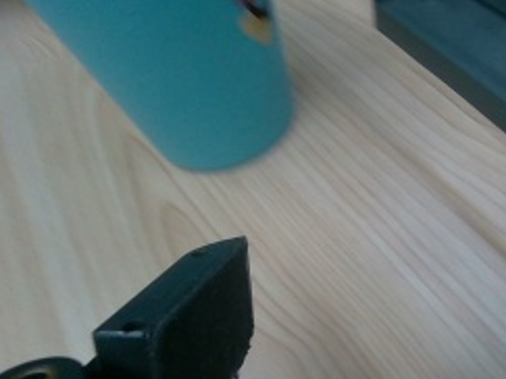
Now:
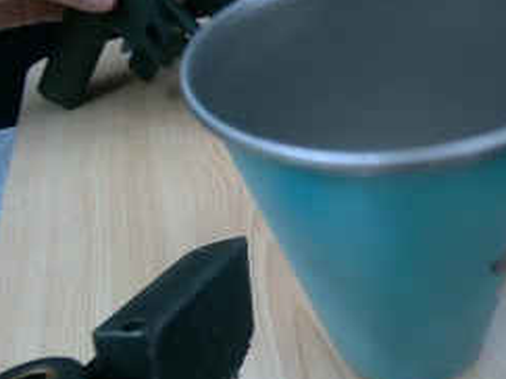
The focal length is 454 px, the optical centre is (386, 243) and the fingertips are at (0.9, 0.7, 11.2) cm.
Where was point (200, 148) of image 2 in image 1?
[23, 28]
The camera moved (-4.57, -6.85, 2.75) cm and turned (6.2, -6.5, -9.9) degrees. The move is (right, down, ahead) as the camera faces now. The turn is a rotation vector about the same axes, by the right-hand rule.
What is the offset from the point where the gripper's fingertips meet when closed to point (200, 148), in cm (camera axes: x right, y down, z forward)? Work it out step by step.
Same point in image 1: (23, 28)
Lens distortion: small
With the camera's turn undone = (23, 28) rotated by (-6.2, 6.5, 9.9) degrees = (147, 51)
Disparity in y = 51 − 148 = -97 px
Pixels from centre = 51 − 243 = -192 px
Depth = (focal length × move down − pixels from centre × move ahead) / disparity = (454 × (-6.85) − (-192) × 2.75) / (-97) = (-3109.9 − (-528)) / (-97) = -2581.9 / (-97) = 26.6 cm
Right of the camera = (x − centre x) × depth / focal length = (200 − 386) × 26.6 / 454 = -10.9 cm
Down from the camera = (y − centre y) × depth / focal length = (148 − 243) × 26.6 / 454 = -5.6 cm
Offset = (right, down, depth) − fingertips = (-10.9, -5.6, 26.6) − (0.9, 0.7, 11.2) = (-11.8, -6.3, 15.4) cm
Is that point where the fingertips would close? no
